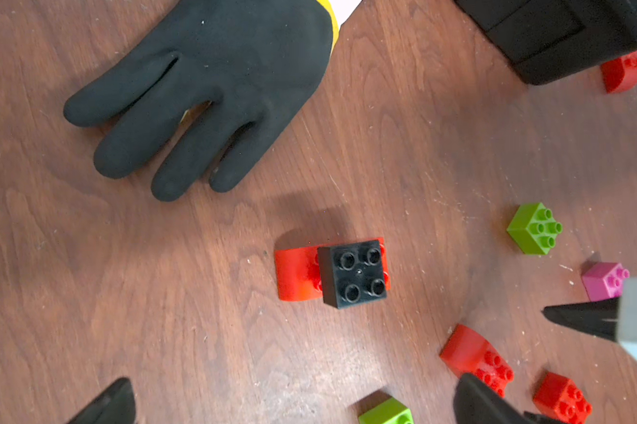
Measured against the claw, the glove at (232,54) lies left.
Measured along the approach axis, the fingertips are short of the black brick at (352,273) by 8.2 centimeters.
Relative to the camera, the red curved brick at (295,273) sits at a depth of 21.2 centimeters.
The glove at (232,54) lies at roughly 21.5 centimeters from the camera.
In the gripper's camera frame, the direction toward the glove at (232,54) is up.
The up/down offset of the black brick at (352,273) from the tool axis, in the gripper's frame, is 2.7 centimeters down.
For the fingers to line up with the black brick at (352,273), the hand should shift 3.0 centimeters to the right.
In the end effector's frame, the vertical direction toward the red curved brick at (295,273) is down.
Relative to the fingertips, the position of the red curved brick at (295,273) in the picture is higher.
